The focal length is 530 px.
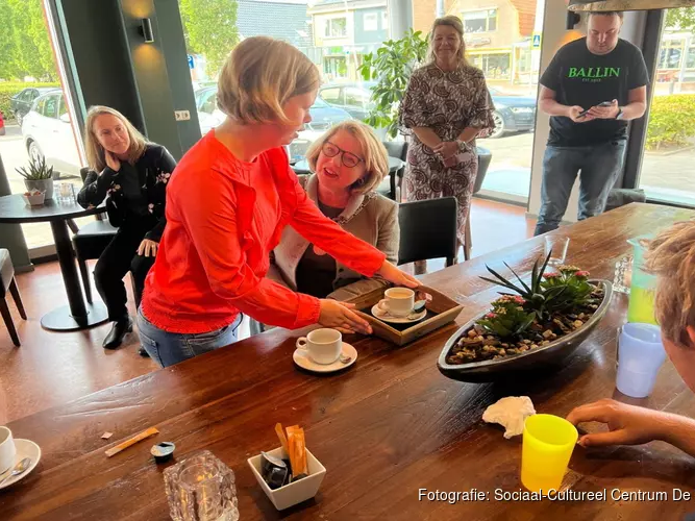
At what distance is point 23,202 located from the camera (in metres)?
3.20

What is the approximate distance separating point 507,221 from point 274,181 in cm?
386

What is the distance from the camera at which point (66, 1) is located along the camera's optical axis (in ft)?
13.2

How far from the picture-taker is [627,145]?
4.34m

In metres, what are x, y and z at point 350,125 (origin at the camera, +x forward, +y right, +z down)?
(1.86, 0.01, -0.48)

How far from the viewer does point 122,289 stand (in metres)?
3.12

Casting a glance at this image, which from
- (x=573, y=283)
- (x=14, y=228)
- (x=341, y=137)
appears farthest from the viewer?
(x=14, y=228)

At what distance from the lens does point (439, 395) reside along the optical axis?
1129 millimetres

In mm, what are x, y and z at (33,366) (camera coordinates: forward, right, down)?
(2840, -1674, 565)

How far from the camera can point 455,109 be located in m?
3.18

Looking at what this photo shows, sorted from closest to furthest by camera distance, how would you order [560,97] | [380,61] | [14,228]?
[560,97], [14,228], [380,61]

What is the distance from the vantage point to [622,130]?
3.20 meters

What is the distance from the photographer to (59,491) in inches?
35.4

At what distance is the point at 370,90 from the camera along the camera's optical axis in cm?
597

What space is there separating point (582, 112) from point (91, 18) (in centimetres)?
369

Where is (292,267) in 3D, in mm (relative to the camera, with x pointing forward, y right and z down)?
(1930, -201, 25)

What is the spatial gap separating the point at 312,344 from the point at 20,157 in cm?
409

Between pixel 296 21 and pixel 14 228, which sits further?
pixel 296 21

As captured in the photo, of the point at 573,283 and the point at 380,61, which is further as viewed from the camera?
the point at 380,61

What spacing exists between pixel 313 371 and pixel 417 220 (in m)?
1.23

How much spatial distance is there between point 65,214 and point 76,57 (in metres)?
1.90

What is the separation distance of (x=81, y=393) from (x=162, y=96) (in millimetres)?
2720
